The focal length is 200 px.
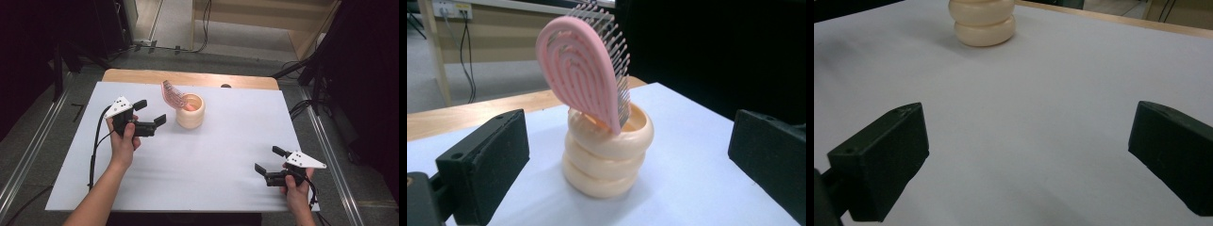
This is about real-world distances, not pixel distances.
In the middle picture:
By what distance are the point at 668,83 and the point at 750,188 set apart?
1.106 meters

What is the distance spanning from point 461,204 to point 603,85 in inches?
4.36

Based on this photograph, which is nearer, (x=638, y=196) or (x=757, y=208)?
(x=638, y=196)

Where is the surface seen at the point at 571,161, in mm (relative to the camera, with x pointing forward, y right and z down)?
(246, -42, 58)

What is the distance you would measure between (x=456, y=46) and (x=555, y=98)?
1118 millimetres

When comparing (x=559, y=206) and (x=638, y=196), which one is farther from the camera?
(x=638, y=196)

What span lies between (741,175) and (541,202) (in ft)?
1.078

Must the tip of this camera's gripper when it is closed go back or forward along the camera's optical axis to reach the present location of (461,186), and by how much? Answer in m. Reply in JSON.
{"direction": "back", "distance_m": 0.052}

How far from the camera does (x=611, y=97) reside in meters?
0.156

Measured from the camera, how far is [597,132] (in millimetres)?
208

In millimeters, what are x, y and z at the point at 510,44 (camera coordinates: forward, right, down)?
(1385, -657, -466)

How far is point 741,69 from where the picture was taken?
1.048 metres

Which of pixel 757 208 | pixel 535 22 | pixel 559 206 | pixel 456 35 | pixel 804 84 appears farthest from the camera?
pixel 535 22

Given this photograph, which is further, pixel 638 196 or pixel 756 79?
pixel 756 79

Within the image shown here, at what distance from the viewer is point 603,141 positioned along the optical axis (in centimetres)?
20.6

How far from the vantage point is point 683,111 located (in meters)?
0.512

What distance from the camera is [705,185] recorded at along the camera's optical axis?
0.312m

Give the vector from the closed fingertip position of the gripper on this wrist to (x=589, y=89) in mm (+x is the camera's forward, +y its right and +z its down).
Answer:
(49, -23, -21)

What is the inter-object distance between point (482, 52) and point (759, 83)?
1.602 m

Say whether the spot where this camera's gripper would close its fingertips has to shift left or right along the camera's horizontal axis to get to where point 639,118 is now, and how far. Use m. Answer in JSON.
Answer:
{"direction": "right", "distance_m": 0.032}

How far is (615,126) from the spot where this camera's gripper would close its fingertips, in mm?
74

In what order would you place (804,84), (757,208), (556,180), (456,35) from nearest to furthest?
(556,180) < (757,208) < (804,84) < (456,35)

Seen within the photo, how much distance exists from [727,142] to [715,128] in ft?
0.162

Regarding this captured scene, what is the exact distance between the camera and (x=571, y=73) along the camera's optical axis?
163 mm

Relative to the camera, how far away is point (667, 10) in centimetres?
124.9

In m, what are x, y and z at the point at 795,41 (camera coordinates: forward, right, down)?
(0.883, 0.820, -0.309)

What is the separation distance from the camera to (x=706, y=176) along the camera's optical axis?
32.9 cm
